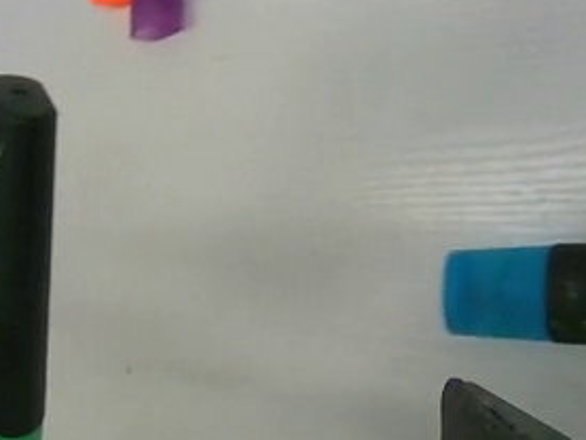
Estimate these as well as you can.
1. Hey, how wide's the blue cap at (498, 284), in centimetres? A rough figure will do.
Looks like 3 cm.
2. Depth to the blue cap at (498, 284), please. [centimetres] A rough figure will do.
I'd say 23 cm.
